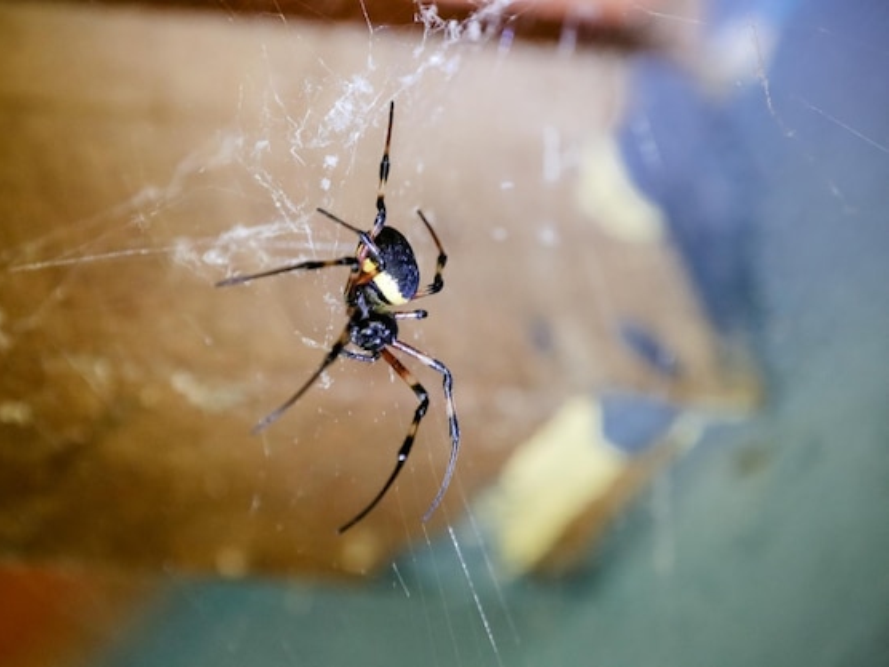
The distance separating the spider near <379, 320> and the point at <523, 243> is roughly 4.0 cm.
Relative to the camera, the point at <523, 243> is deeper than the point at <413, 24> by 3.4 cm.
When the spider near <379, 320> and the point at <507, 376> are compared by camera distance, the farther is the point at <507, 376>.
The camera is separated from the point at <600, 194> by 21.0 cm.
